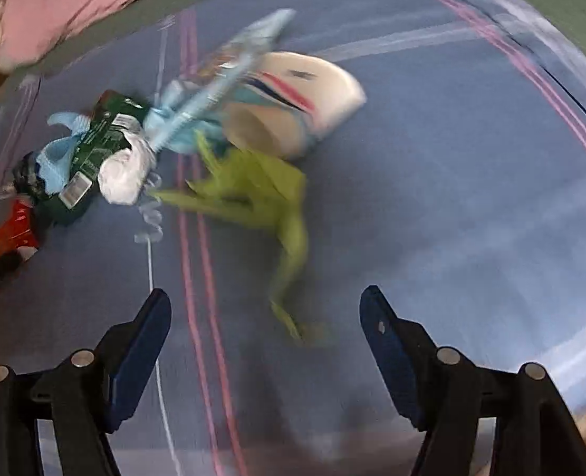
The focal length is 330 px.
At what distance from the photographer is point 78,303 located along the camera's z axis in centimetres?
21.1

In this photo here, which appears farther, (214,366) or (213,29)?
(213,29)

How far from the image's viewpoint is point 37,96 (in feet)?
1.351

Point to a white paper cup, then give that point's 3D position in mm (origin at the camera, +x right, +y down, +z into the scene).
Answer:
[299,104], at (5, -89, 204)

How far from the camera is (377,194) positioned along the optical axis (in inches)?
8.02

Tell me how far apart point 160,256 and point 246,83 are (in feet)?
0.457

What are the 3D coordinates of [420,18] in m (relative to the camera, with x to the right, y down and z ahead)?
(0.147, -0.235, 0.277)

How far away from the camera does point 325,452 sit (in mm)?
146

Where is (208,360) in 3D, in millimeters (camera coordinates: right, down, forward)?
(-48, 73, 178)

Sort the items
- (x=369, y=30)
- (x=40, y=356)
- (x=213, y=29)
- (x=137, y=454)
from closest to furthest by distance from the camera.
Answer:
(x=137, y=454) → (x=40, y=356) → (x=369, y=30) → (x=213, y=29)

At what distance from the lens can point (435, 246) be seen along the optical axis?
18.2 cm

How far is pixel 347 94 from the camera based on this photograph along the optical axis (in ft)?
0.733

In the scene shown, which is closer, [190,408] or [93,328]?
[190,408]

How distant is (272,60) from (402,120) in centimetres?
11.0

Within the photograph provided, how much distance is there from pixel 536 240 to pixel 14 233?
43.3cm

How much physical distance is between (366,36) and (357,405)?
319 mm

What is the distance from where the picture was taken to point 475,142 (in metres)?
0.204

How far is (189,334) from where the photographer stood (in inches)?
7.37

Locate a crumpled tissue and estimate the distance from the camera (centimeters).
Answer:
[128, 172], 23.1 centimeters

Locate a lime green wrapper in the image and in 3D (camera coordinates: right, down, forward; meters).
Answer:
(257, 188), at (-0.020, -0.027, 0.178)
